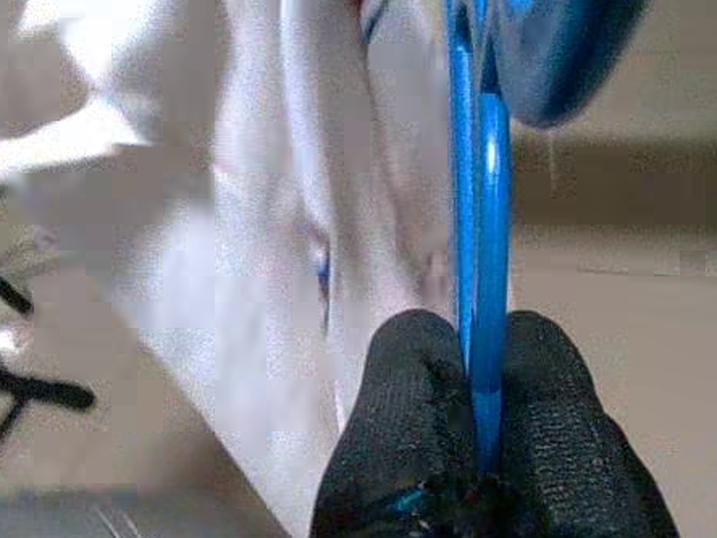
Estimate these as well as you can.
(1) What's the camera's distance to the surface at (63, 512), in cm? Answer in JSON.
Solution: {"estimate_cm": 33.4}
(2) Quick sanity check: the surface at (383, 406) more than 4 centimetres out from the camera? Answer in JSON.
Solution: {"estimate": true}
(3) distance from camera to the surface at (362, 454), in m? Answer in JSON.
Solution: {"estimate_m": 0.065}
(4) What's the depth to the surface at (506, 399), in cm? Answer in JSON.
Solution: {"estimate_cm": 7.2}
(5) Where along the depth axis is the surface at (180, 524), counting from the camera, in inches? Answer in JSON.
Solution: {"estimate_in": 15.0}
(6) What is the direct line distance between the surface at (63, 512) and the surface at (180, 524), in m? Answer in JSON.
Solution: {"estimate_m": 0.069}
